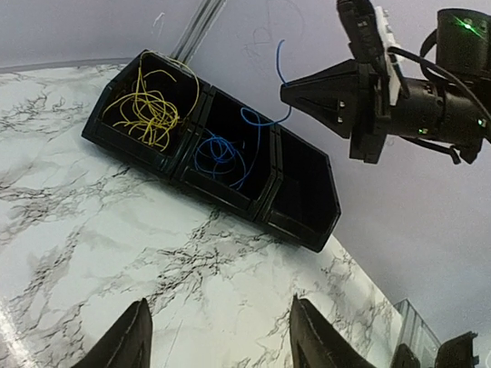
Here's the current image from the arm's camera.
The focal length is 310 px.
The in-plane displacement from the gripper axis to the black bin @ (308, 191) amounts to 15.2 centimeters right and 17.9 centimeters down.
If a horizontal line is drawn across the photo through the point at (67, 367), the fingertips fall above it.
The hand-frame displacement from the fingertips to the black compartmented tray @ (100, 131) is 14.2 centimeters left, 3.0 centimeters down and 26.3 centimeters forward.
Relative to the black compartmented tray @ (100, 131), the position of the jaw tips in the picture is lower.
